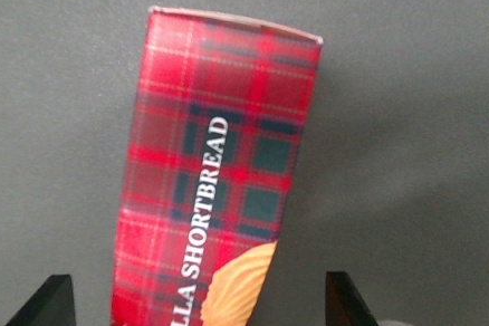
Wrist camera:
Needed: the hand-frame displacement taking the fingertips to the box at (214, 188). -> Right by 0.9 cm / up by 5.1 cm / back by 5.6 cm.
